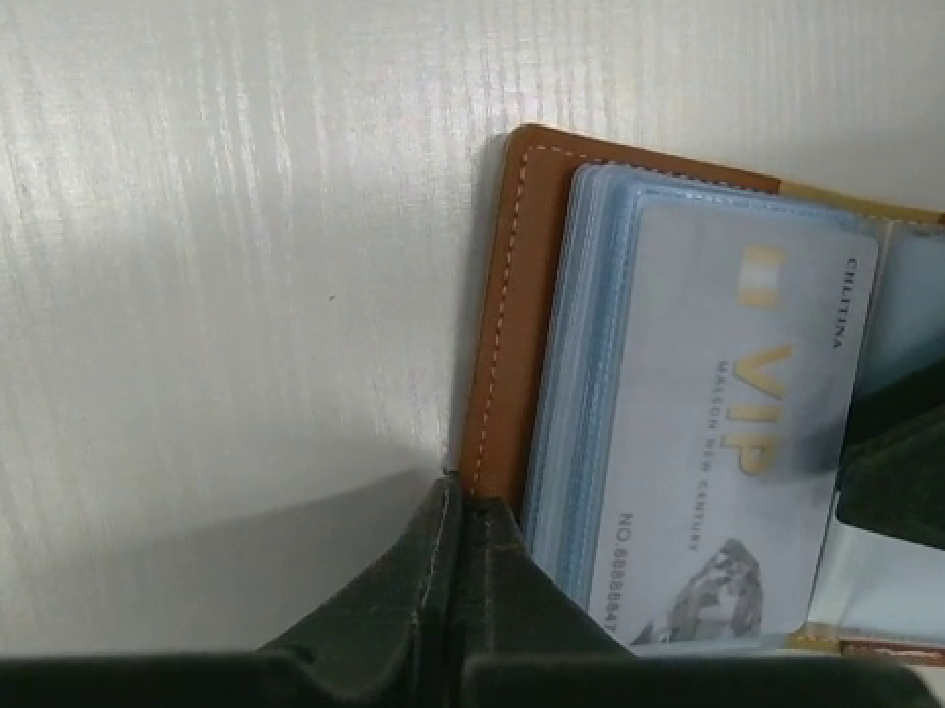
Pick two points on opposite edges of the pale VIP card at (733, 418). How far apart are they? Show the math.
True span ≈ 8.7 cm
Edge pixels: (705, 641), (761, 204)
Span in the image = √((761 - 705)² + (641 - 204)²) = 441 px
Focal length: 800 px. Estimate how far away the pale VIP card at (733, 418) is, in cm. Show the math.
Distance from the camera = focal length × true span / span in the image = 800 × 8.7 / 441 = 15.8 cm
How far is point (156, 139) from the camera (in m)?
0.12
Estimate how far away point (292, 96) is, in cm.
13.0
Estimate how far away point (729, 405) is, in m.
0.15
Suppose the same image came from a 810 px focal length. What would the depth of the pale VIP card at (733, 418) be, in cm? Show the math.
Distance from the camera = focal length × true span / span in the image = 810 × 8.7 / 441 = 16.0 cm
